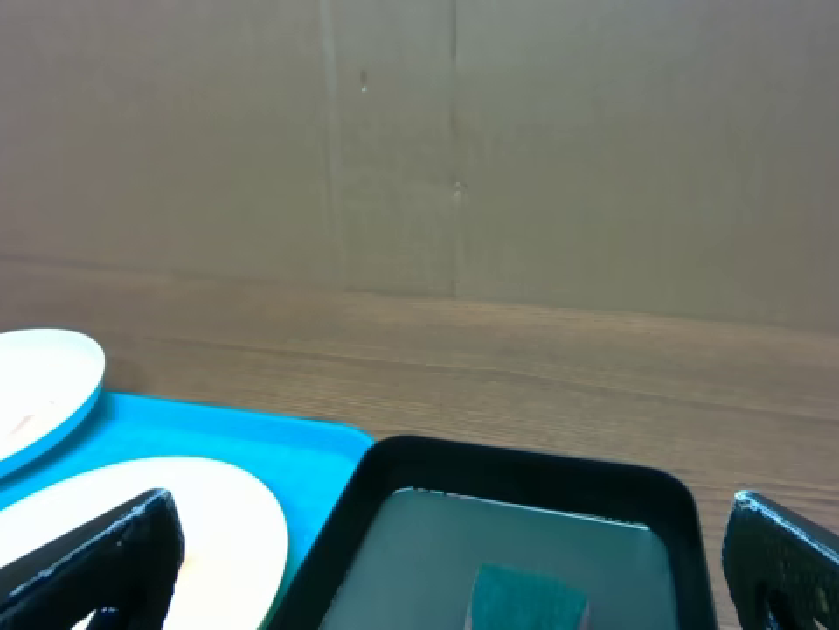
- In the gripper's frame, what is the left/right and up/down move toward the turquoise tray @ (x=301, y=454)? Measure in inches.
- Left by 4 inches, then down by 7 inches
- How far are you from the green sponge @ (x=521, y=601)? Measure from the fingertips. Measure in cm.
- Approx. 19 centimeters
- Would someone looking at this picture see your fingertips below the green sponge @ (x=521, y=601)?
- No
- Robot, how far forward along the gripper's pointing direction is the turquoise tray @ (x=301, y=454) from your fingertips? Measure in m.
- Approx. 0.25 meters
